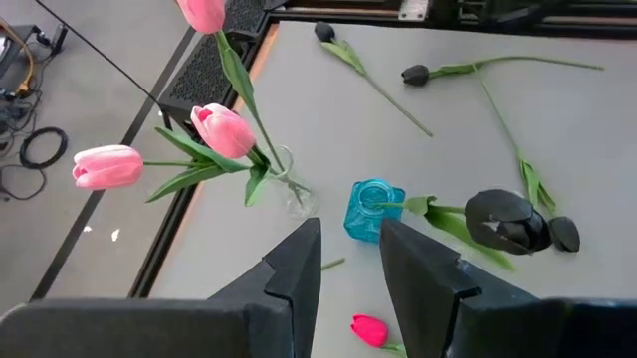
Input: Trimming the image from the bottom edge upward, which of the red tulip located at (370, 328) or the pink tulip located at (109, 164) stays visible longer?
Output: The pink tulip.
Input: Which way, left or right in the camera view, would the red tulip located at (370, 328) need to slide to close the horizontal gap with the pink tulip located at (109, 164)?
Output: Left.
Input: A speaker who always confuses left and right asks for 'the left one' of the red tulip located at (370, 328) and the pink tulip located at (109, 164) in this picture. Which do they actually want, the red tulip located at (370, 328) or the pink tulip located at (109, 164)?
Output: The red tulip.
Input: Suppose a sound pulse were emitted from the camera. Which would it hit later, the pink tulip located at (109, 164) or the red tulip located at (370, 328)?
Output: The red tulip.
